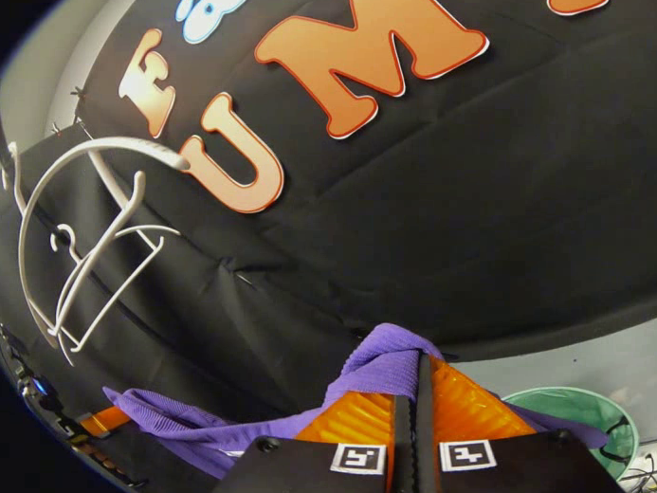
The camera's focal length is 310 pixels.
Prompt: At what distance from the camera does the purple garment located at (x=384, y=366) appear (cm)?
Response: 12.6 centimetres.

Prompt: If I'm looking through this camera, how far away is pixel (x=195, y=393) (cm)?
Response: 96.7 centimetres.

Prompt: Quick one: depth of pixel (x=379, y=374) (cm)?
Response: 12.1 centimetres.

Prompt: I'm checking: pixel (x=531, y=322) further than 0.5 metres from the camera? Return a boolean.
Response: True

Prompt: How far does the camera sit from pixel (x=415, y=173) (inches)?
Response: 24.3 inches.

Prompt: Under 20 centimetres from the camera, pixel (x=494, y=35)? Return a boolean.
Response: False

